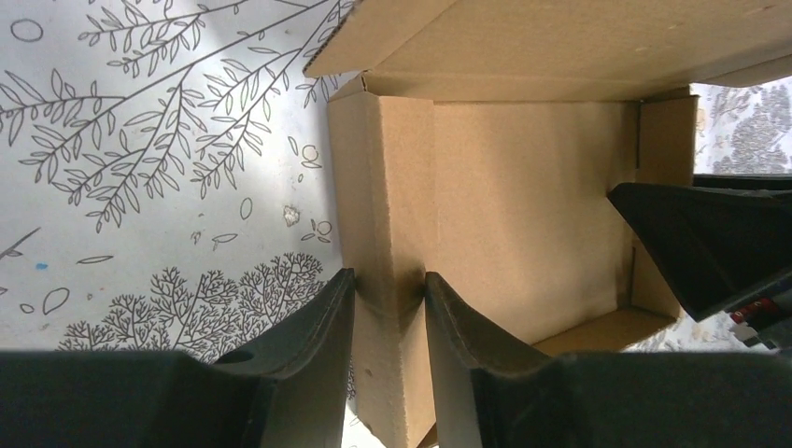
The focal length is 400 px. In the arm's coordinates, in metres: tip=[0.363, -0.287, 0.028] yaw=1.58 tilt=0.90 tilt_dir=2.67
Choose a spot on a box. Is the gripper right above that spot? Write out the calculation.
Box: at (516, 106)
Where the gripper would land: (392, 278)
Error right in the picture ~ 0.073 m
Error up in the picture ~ 0.072 m
Picture right, in the arm's axes = (cos(yaw), sin(yaw)) = (cos(1.58), sin(1.58)) = (-0.009, 1.000)
Picture up, in the arm's axes = (-sin(yaw), cos(yaw)) = (-1.000, -0.009)
Move = error right * picture right + error up * picture up = 0.073 * (-0.009, 1.000) + 0.072 * (-1.000, -0.009) = (-0.073, 0.072) m
Target = tip + move = (0.363, -0.287) + (-0.073, 0.072) = (0.290, -0.215) m
Distance to move = sqrt((-0.073)**2 + 0.072**2) = 0.103 m
Lined up (within 0.02 m)? 0.103 >= 0.02, so no
